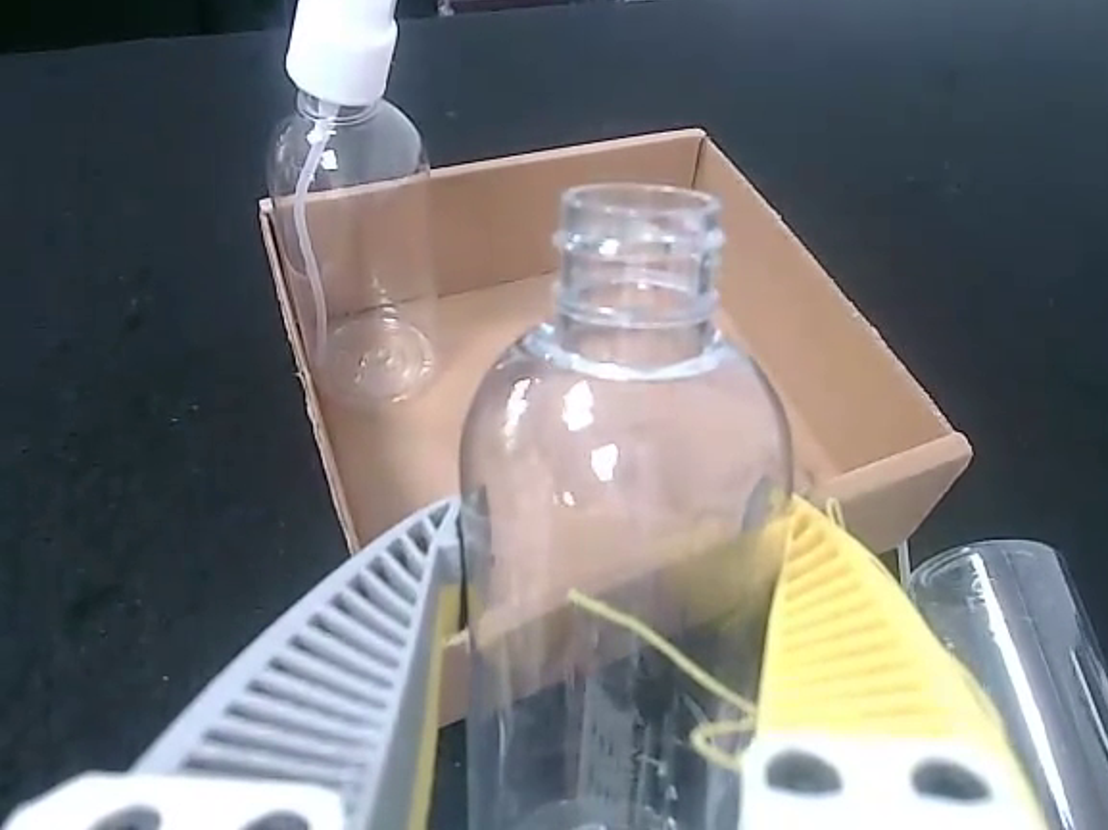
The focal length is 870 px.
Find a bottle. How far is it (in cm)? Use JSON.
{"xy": [348, 158], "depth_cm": 20.7}
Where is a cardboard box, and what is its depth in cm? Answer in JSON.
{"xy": [404, 450], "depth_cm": 27.7}
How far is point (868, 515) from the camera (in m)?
0.218
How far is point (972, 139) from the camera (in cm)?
43.4
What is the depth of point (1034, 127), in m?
0.446
